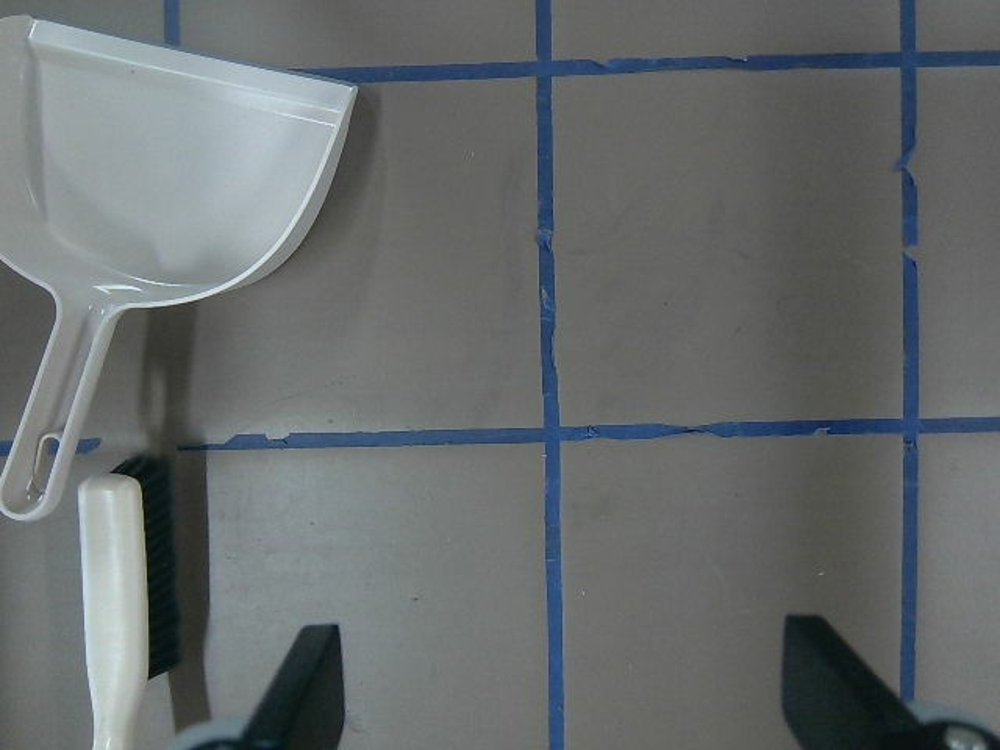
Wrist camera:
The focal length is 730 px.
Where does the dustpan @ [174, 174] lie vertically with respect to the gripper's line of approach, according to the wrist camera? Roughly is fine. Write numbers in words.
fifteen centimetres up
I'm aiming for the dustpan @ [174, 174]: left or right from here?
left
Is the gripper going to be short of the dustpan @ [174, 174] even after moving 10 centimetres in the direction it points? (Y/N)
Y
